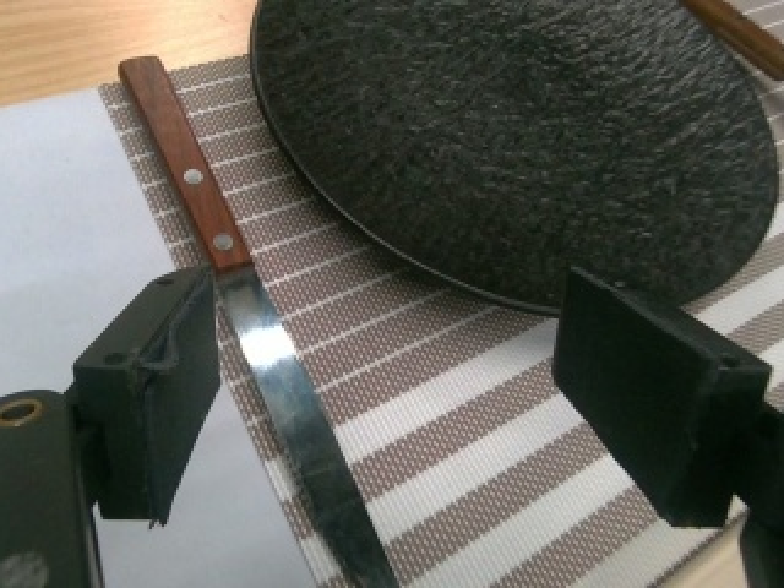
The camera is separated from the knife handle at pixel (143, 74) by 19.3cm.
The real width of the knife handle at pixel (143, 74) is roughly 1.3cm.
